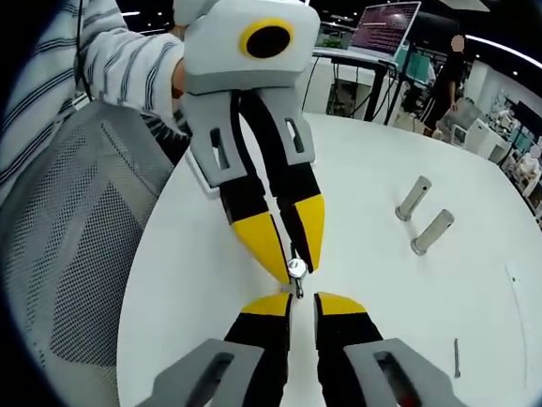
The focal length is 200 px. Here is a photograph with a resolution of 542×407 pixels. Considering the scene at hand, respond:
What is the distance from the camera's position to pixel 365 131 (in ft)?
1.306

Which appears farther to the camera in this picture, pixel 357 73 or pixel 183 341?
pixel 357 73

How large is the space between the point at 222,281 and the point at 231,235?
2.04 inches

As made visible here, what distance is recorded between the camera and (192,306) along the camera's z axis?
0.152 meters

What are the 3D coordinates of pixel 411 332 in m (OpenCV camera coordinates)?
(0.130, 0.125, 0.125)

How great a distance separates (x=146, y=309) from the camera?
14.3 centimetres

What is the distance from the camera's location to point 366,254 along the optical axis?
0.190 m

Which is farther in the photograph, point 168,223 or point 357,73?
point 357,73

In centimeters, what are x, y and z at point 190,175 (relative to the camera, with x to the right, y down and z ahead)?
(-11.8, -4.0, 27.4)

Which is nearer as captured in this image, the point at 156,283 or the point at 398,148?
the point at 156,283

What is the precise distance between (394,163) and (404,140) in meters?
0.156

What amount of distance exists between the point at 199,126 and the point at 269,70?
51 millimetres

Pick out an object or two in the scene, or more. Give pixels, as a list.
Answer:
- mesh chair [66, 259]

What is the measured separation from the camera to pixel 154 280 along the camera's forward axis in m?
0.165

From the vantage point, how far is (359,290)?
163 millimetres

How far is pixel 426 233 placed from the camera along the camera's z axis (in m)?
0.172

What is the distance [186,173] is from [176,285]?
17.0 cm

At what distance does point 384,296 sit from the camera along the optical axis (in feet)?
0.509
